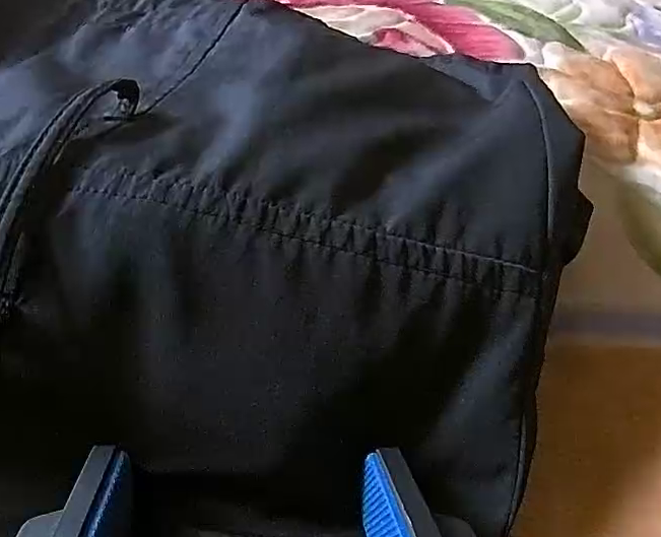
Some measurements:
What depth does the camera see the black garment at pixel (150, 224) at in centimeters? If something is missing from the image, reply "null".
12.4 centimetres
